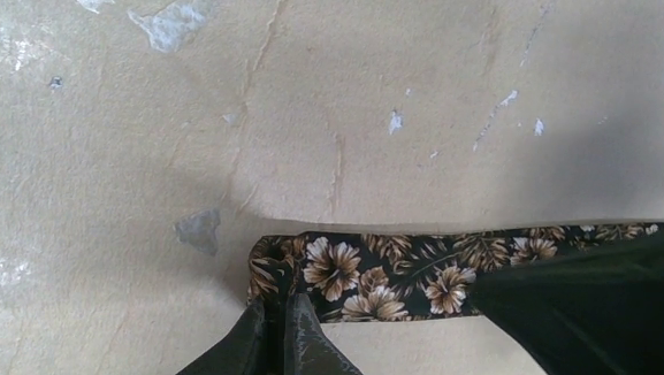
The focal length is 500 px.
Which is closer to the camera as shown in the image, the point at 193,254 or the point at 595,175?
the point at 193,254

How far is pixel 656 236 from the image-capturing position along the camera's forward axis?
156 mm

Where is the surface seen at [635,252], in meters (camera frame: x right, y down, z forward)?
(0.092, 0.020, 0.152)

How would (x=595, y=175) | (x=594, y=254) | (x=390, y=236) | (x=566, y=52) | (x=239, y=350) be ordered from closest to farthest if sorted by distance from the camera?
(x=239, y=350), (x=594, y=254), (x=390, y=236), (x=566, y=52), (x=595, y=175)

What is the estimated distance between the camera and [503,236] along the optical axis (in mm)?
217

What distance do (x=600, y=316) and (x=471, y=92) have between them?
0.10 meters

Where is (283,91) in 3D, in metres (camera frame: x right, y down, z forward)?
(-0.017, -0.034, 0.177)

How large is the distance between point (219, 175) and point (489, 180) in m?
0.12

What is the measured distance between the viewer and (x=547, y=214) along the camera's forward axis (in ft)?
0.77

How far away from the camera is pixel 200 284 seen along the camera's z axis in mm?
179

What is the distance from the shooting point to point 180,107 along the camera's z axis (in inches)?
6.49

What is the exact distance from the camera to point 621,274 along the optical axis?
14.6 cm

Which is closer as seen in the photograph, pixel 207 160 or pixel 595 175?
pixel 207 160

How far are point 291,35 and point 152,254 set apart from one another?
91 mm

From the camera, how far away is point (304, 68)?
0.584ft

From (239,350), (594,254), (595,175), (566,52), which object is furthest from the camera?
(595,175)

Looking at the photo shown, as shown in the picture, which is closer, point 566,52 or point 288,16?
point 288,16

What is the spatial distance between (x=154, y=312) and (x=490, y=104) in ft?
0.51

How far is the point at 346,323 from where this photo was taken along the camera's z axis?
0.21 meters

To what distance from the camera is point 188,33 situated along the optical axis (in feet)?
0.53

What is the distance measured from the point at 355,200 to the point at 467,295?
6.4 cm

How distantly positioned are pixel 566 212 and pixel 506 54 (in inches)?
3.25

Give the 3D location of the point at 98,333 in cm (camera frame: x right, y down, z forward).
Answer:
(-8.3, 5.2, 16.8)
